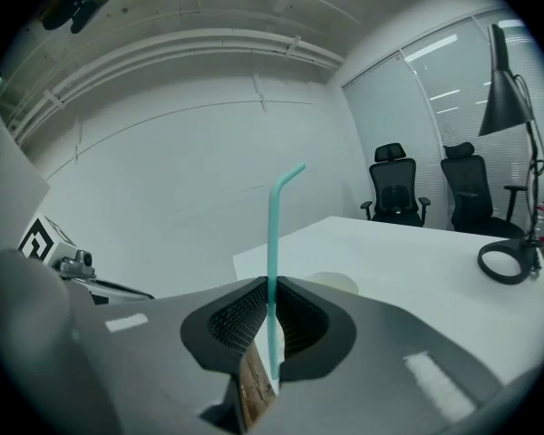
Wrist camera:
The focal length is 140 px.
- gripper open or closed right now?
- The gripper is closed on a teal straw.
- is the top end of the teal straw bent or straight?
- bent
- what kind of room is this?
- an office
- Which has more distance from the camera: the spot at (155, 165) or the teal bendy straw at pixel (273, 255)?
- the spot at (155, 165)
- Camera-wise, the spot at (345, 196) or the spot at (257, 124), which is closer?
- the spot at (257, 124)
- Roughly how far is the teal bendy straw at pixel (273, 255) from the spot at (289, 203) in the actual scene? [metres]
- roughly 1.51 metres
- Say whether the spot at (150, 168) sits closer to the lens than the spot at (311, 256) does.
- no
